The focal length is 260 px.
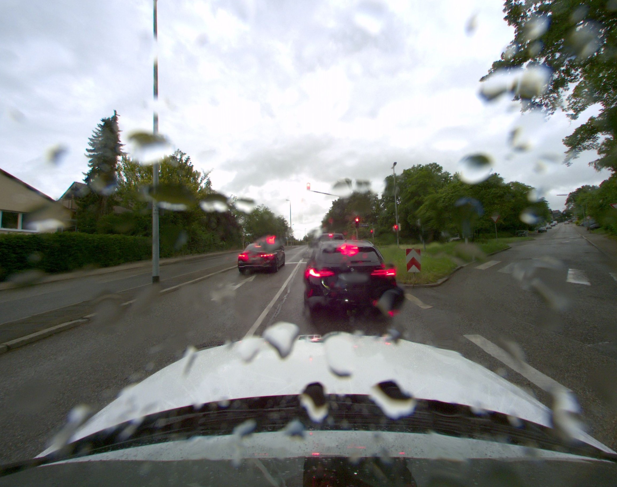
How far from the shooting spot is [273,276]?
1160 cm

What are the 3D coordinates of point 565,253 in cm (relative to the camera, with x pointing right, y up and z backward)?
(1536, -59, -1493)

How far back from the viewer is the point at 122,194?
91.0ft

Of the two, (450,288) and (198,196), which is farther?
(198,196)

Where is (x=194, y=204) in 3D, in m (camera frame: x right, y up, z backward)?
(-12.33, 4.24, -28.27)

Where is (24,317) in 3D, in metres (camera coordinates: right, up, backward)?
(-6.22, -1.60, -5.91)

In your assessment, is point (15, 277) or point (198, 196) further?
point (198, 196)

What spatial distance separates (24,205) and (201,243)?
1541cm

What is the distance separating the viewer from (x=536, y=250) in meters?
17.9

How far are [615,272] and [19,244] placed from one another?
2480cm

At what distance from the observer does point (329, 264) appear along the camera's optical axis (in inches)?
195

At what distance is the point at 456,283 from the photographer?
25.9 feet

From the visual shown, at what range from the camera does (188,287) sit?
912 centimetres

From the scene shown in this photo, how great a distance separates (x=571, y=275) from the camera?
8.21 metres

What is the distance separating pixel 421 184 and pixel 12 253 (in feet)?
154

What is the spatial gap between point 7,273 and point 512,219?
73.9 meters

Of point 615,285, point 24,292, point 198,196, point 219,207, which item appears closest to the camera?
point 615,285

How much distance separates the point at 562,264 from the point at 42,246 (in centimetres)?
2489

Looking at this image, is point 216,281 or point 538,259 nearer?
point 216,281

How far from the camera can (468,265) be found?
38.7 ft

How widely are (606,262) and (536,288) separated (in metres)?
8.02

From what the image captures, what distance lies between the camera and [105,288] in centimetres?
987

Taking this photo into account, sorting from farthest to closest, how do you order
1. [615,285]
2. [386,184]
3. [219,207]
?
[386,184]
[219,207]
[615,285]
